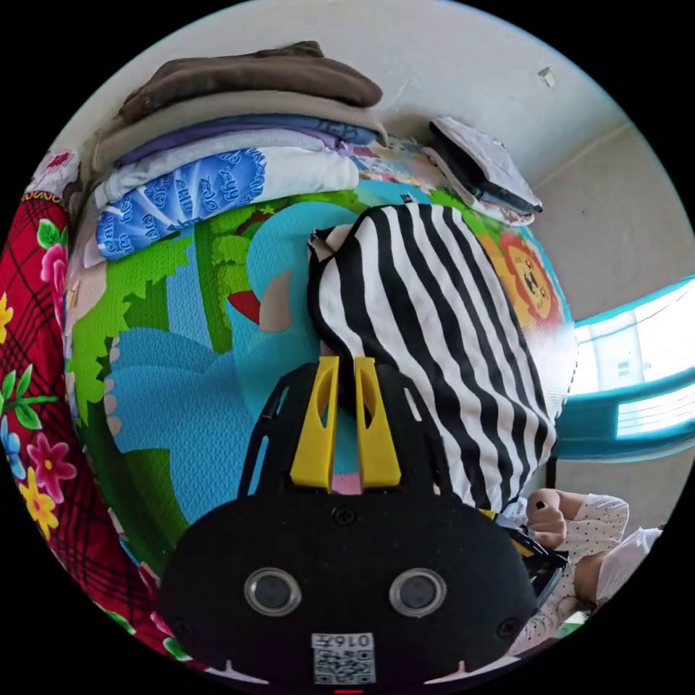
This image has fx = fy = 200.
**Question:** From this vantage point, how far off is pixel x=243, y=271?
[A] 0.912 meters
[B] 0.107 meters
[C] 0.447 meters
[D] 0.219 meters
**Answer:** D

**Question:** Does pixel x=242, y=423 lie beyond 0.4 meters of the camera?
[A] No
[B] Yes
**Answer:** A

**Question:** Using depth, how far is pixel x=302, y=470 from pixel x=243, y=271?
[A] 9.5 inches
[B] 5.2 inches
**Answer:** A

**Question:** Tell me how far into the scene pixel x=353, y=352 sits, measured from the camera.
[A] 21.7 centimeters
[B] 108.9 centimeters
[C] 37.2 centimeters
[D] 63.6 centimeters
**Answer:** A

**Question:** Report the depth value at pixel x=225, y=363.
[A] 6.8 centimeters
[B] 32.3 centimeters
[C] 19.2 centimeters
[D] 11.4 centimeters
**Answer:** C

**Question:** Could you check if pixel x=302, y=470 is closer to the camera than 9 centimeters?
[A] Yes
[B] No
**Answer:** A

